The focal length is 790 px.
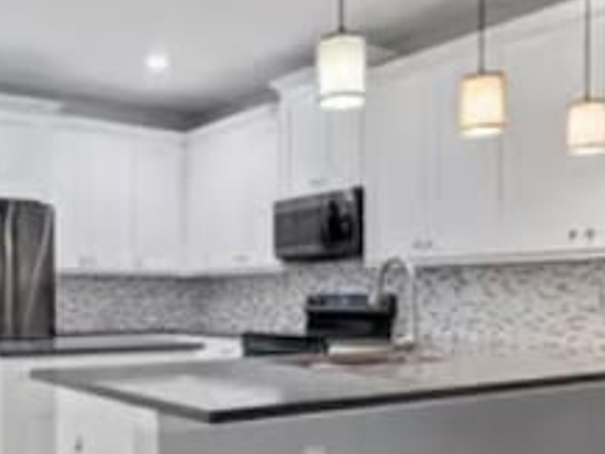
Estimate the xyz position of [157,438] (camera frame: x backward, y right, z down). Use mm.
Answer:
(-1898, -364, 529)

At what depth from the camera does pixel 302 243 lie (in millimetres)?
4794

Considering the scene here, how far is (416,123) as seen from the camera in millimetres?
4300

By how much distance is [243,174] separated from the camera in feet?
17.8

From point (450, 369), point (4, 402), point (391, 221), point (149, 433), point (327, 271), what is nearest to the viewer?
point (149, 433)

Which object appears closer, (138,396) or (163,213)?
(138,396)

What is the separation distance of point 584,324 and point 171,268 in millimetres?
2926

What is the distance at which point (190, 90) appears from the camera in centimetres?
593

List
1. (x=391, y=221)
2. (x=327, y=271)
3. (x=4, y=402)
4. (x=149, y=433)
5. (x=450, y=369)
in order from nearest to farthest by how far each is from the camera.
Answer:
1. (x=149, y=433)
2. (x=450, y=369)
3. (x=4, y=402)
4. (x=391, y=221)
5. (x=327, y=271)

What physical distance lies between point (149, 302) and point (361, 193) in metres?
2.24

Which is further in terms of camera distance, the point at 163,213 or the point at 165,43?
the point at 163,213

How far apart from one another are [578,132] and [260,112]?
259cm

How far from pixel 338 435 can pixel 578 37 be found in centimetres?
224

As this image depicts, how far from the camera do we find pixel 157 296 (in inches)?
240

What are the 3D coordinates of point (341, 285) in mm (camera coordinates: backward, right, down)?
(-5118, 219, 383)

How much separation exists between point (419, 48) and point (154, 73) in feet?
5.84

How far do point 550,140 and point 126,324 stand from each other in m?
3.40

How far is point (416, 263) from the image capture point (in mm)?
4305

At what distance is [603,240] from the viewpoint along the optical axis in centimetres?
355

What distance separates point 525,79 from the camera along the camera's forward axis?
12.6 ft

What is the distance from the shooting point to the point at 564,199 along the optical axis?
146 inches

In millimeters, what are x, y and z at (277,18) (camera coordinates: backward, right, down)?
(-4529, -170, -1151)

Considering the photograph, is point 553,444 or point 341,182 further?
point 341,182
